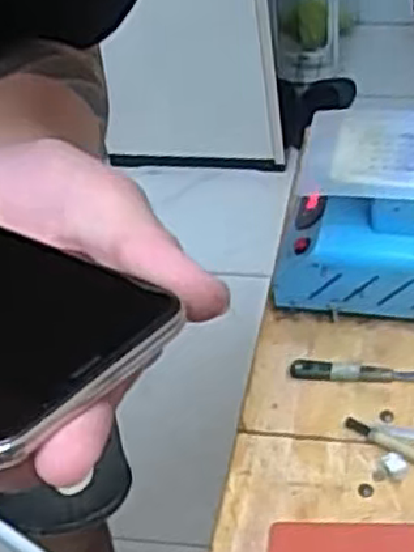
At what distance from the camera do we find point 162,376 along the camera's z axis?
1.626 meters

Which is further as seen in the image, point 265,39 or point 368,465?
point 265,39

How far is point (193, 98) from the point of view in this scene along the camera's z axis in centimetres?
219.1

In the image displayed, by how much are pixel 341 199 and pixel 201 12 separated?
1.359 m

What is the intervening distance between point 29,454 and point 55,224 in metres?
0.094

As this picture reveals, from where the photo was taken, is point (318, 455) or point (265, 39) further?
point (265, 39)

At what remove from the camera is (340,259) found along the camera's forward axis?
28.78 inches

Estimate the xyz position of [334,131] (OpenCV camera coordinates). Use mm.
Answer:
(104, -115, 747)

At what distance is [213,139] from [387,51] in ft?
1.488

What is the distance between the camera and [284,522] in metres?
0.655

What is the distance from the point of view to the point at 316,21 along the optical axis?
6.920 feet

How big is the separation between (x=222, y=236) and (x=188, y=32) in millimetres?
513

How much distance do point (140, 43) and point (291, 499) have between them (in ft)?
5.297

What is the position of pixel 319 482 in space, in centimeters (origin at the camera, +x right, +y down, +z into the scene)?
(8.6, 15.8, 68.6)

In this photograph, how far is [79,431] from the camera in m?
0.224

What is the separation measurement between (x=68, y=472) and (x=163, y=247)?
7.2 cm

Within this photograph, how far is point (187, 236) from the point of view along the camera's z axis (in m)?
1.834

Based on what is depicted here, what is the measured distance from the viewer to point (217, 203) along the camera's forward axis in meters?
1.858

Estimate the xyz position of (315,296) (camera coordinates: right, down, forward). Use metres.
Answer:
(0.091, 0.017, 0.769)

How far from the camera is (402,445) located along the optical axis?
2.248 feet
